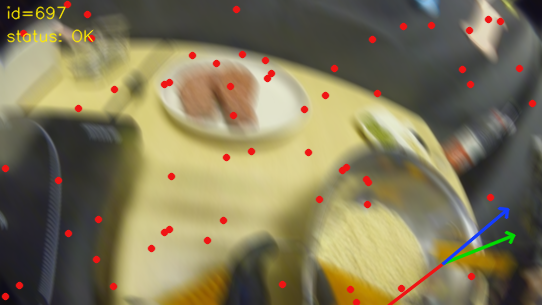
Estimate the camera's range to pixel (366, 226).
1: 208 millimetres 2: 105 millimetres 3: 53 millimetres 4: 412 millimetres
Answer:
1
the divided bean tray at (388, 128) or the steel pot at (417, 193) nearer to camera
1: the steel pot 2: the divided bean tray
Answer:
1
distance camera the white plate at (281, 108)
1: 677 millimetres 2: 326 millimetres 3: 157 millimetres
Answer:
2
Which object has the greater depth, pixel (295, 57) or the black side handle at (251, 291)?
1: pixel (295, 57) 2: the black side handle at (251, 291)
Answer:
1
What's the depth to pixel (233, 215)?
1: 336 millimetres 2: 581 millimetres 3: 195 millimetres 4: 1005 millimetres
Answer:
3
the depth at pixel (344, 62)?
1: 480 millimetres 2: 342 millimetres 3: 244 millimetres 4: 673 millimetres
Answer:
1
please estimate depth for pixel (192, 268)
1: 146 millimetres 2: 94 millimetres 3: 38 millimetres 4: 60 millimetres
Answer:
1
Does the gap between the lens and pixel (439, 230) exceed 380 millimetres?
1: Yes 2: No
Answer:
2
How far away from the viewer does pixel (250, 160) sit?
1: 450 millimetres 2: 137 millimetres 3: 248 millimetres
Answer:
3
